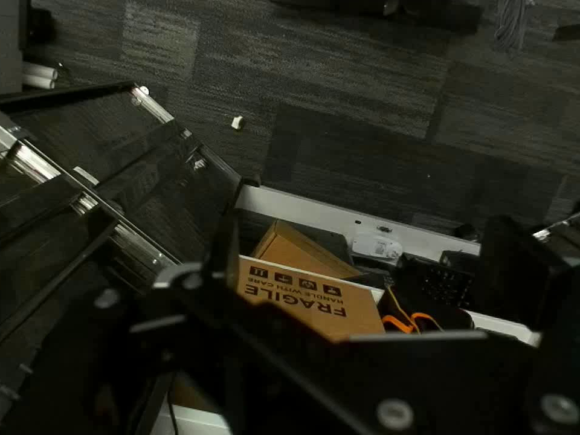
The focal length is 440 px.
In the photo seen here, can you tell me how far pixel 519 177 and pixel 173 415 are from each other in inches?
54.52

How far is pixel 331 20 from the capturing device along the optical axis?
4.459 feet

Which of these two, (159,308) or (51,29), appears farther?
(51,29)

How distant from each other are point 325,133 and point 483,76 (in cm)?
52.4

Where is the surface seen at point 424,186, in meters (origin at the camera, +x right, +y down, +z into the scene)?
(0.453, -0.103, 1.493)

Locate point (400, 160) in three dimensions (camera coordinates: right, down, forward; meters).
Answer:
(0.366, -0.190, 1.470)

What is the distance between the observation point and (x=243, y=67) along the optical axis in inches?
55.33

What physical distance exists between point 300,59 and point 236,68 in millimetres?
204

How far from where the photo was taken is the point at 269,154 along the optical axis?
147.8 centimetres

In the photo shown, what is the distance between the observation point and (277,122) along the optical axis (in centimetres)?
144.8

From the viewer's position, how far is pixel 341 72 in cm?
140.0

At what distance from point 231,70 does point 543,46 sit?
0.970 m

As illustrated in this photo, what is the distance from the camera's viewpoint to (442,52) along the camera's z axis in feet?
4.518

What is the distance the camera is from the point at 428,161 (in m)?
1.469

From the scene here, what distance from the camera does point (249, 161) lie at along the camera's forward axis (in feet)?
4.866

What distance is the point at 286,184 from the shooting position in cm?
150.1

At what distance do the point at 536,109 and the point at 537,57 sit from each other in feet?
0.520

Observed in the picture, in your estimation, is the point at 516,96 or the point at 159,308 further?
the point at 516,96

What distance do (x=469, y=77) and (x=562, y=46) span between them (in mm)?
290

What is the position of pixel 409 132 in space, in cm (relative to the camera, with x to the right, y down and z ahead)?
(39.1, -27.9, 144.5)
